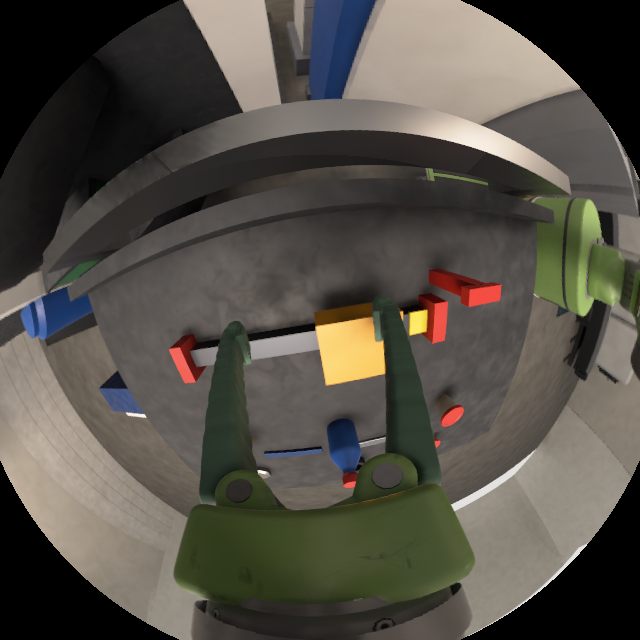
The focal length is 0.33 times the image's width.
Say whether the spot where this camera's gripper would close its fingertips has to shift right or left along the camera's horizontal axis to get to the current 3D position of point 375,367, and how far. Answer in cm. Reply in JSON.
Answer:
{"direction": "right", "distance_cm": 8.3}

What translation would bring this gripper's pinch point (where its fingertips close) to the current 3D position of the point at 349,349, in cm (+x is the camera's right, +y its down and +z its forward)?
(4.7, 3.0, 1.4)

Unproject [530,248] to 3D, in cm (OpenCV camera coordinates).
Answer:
(48.6, -16.5, 29.1)

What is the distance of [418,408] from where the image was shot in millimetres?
74

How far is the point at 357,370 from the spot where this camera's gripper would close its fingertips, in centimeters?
8.8

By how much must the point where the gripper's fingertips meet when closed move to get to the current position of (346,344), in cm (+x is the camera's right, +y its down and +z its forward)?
(4.3, 2.3, 1.1)

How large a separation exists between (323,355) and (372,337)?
0.062 m

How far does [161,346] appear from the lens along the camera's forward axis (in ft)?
1.028

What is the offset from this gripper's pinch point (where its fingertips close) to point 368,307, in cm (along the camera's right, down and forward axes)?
(7.4, -2.1, 3.1)

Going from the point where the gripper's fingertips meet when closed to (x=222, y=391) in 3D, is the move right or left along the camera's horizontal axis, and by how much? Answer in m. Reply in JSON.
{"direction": "left", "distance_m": 0.044}

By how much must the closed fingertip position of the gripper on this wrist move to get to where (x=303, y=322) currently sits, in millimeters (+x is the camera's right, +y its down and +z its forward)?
(-13, -1, 83)

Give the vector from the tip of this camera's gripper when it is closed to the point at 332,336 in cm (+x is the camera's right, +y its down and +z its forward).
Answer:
(2.6, 1.4, 0.6)

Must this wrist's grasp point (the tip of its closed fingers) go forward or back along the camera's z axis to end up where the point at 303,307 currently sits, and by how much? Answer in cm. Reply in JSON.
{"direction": "forward", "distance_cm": 7.5}

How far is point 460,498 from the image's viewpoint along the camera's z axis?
150.74 inches

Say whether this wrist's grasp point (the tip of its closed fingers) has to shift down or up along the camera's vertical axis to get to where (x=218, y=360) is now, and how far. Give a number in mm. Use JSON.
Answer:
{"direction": "down", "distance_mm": 26}

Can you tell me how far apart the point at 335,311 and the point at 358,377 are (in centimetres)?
9.1

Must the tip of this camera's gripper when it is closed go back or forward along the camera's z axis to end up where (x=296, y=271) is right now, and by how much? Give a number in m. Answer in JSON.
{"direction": "forward", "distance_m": 0.055}

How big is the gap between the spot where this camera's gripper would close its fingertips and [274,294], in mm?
94

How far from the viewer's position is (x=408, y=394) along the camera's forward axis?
84 millimetres

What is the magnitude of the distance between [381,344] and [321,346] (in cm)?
7.3
